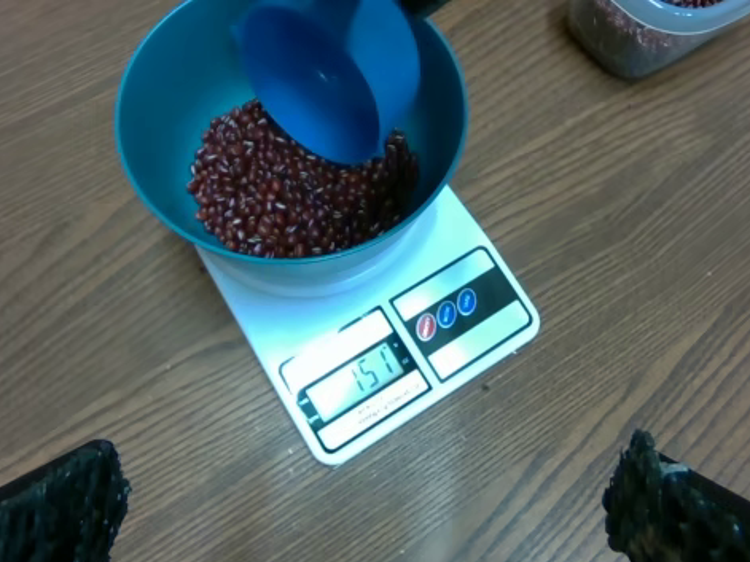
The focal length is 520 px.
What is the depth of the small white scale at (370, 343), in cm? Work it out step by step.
Real span ≈ 15.1 cm
Edges: (261, 362), (483, 234)
Span in the image = √((483 - 261)² + (362 - 234)²) = 256 px
Distance = focal length · real span / span in the image = 520 · 15.1 / 256 = 30.7 cm
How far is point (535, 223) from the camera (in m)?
0.342
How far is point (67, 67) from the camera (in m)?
0.374
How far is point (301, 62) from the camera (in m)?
0.255
